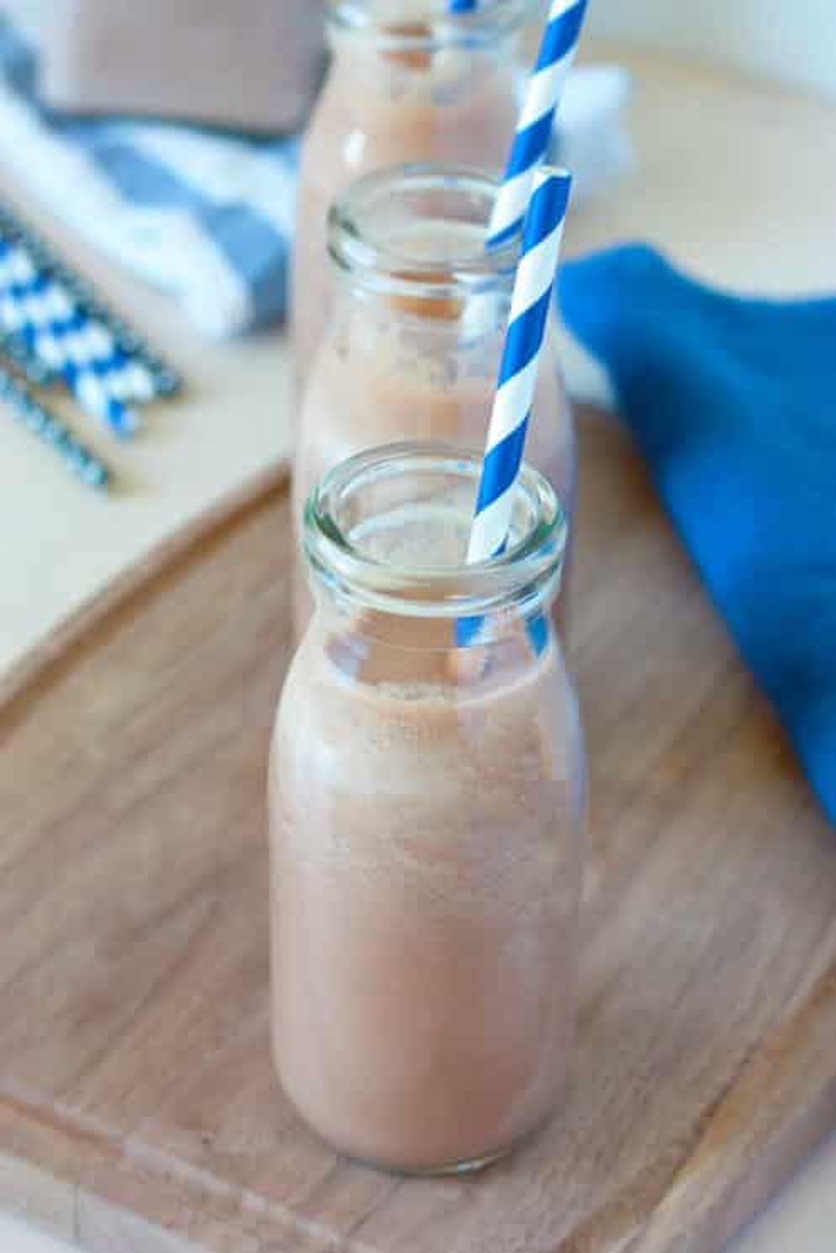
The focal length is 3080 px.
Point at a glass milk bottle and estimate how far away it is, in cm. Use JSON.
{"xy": [426, 823], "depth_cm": 57.6}
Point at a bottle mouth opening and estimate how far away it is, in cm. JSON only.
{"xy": [426, 533], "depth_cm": 59.8}
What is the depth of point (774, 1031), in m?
0.65
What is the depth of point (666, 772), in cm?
73.4
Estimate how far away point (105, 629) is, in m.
0.77
